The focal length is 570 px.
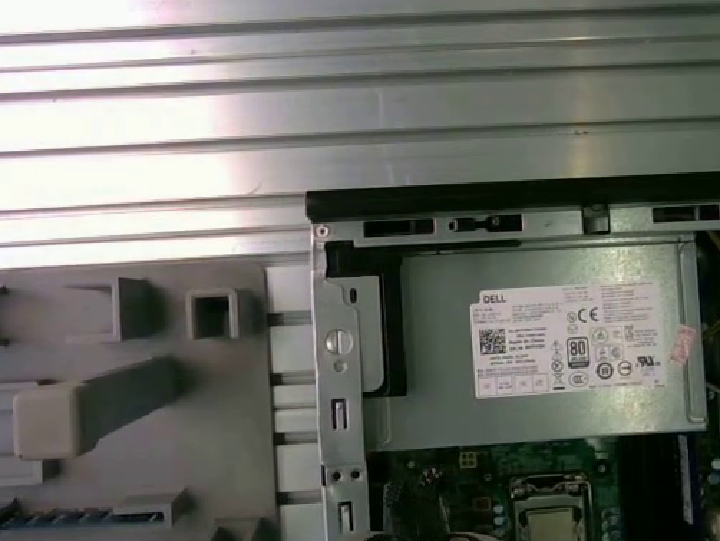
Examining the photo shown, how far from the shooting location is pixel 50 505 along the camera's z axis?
14.56 inches

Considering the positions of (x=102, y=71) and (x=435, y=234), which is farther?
(x=102, y=71)

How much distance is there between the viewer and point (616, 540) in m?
0.353

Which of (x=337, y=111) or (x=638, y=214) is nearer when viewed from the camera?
(x=638, y=214)

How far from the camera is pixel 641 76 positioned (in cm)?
38.8

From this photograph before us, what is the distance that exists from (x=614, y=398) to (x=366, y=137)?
23.8 centimetres

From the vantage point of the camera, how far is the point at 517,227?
21.5 centimetres

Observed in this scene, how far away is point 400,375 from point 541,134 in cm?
24.5

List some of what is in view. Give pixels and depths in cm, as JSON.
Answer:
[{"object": "gray holder", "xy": [228, 406], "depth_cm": 37.3}]

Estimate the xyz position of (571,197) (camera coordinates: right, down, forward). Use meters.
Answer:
(0.080, -0.028, 0.213)

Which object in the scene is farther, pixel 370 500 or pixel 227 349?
pixel 227 349

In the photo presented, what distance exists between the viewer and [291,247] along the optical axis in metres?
0.384

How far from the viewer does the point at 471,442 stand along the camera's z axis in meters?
0.221

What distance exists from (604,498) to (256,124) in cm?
33.6

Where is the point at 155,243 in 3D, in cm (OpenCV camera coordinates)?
(-13.7, -1.8, 38.5)

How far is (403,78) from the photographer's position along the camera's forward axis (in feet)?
1.277

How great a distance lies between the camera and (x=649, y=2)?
0.390 metres

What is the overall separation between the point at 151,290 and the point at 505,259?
0.250 metres
